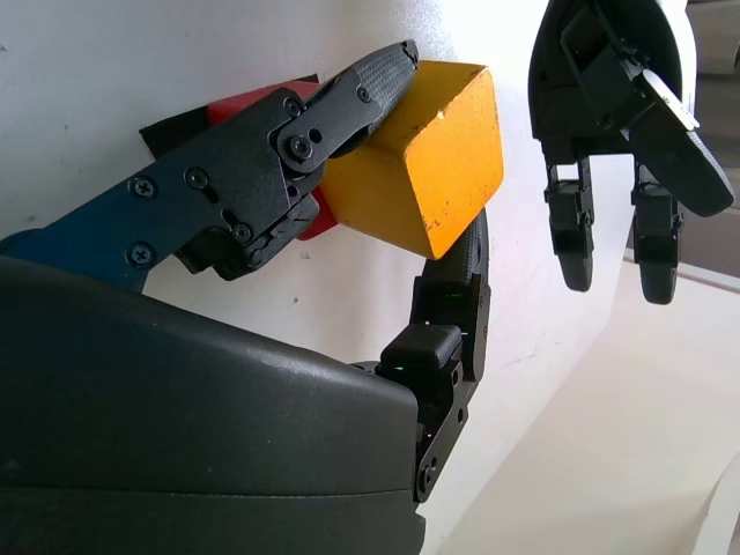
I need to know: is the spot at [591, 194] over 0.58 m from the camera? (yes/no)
no
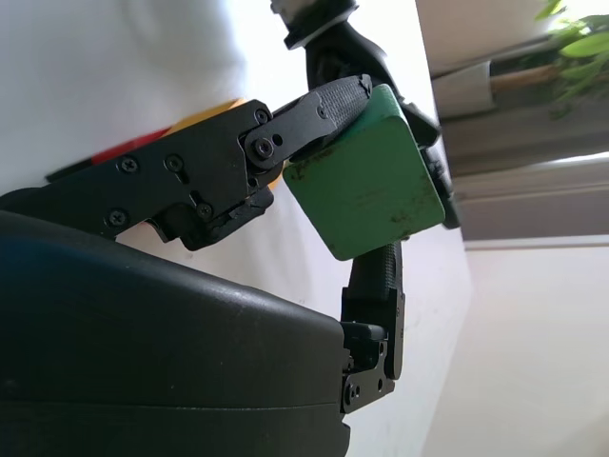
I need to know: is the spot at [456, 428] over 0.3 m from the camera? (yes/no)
yes
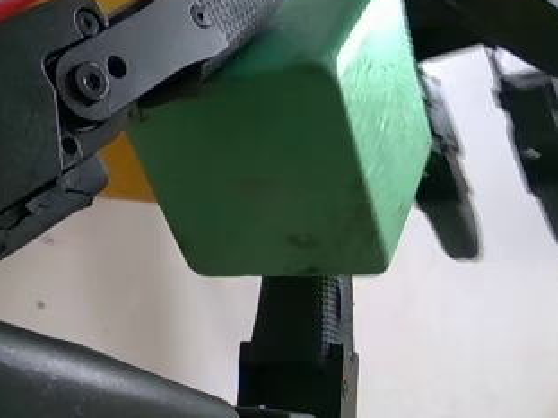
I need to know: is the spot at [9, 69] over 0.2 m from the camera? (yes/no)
no
